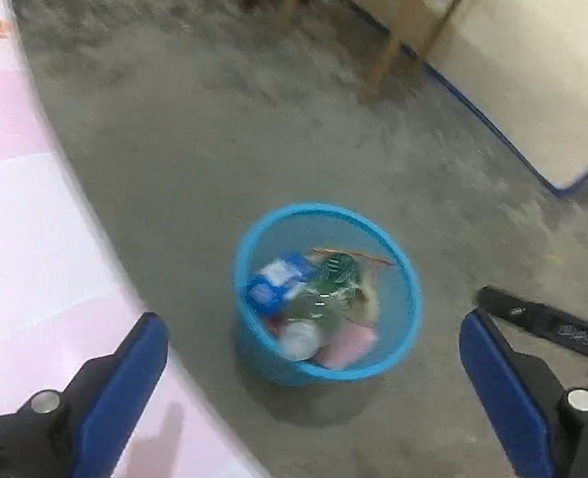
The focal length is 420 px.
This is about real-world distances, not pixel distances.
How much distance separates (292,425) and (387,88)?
0.976 m

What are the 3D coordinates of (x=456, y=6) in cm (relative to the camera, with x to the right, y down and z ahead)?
(47.9, -68.5, 104.3)

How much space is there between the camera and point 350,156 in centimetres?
97.7

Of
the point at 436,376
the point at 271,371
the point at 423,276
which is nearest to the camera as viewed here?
the point at 271,371

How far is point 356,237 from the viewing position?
0.619m

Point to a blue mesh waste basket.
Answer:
(399,265)

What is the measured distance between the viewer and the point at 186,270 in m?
0.718

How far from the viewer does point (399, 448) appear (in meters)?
0.648

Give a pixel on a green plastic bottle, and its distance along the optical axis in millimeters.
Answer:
[337, 275], 575 millimeters

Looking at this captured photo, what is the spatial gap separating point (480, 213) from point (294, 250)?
23.96 inches

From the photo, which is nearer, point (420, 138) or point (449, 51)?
point (420, 138)

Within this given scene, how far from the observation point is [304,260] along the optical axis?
0.639 metres

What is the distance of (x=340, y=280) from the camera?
1.867ft

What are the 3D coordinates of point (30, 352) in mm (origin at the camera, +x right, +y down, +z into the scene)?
(-124, 55, 165)

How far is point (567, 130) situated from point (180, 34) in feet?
3.906

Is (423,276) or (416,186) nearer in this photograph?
(423,276)

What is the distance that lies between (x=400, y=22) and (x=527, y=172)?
66.6 centimetres

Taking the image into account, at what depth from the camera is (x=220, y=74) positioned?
1.006 metres

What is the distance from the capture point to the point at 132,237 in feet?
2.351
